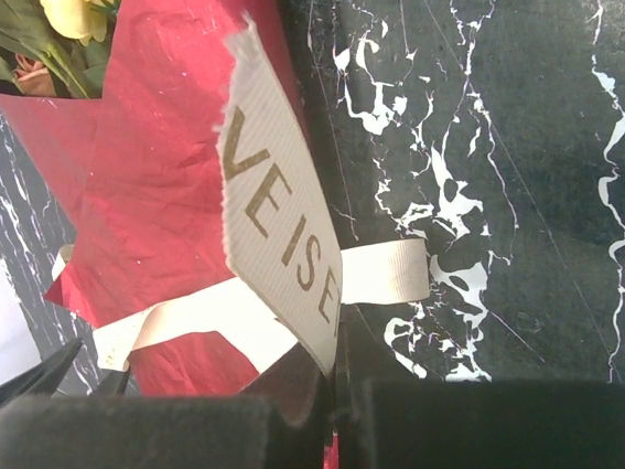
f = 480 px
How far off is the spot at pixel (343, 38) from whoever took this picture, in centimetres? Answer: About 20.8 cm
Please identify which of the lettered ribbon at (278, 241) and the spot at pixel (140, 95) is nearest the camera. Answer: The lettered ribbon at (278, 241)
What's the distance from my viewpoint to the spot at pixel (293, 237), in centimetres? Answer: About 8.7 cm
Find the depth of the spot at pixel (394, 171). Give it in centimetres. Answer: About 21.4 cm
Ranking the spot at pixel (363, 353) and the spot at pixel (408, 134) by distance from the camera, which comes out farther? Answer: The spot at pixel (408, 134)
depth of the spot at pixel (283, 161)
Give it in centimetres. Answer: About 8.4 cm
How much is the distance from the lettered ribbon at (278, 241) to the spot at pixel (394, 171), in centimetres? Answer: About 14.3 cm
